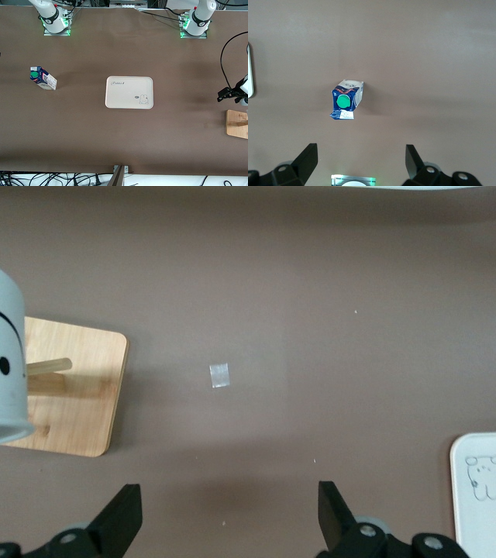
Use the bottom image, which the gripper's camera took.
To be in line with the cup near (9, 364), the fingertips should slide 109 millimeters to the left.
